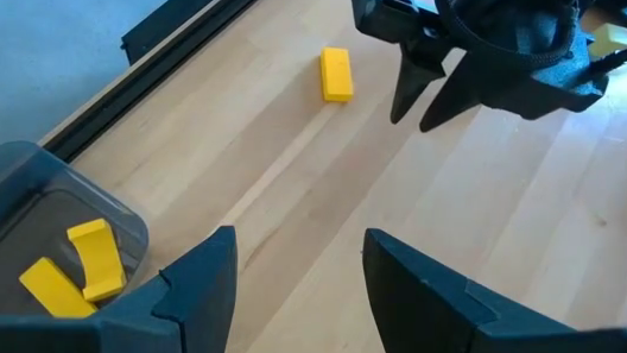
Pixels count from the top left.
TCP correction for the yellow block at pixel (51, 287) ... 18.7 centimetres to the left / 13.4 centimetres down
